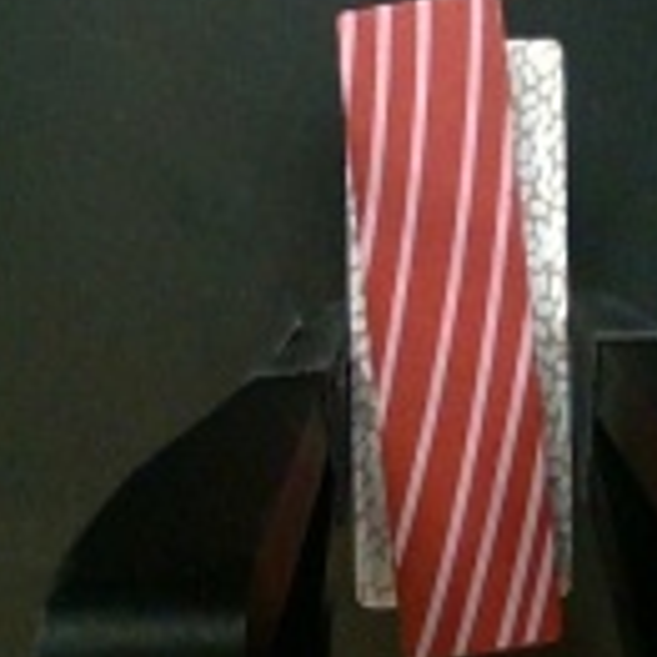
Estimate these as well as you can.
How far away from the viewer does the point at (37, 363) sit? Measure in inches. Number only.
7.2

Am I right that the salmon sushi at pixel (458, 303) is closer to the camera than the point at (62, 37), or not?
yes

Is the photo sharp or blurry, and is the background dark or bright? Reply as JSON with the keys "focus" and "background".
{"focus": "blurry", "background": "dark"}

Where along the depth axis is the point at (193, 504), counting from the camera? Measure in inches. Number only.
3.5

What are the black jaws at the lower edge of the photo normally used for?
Gripping and holding objects

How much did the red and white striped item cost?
Can't tell from the photo

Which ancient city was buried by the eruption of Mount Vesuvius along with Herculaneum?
Pompeii

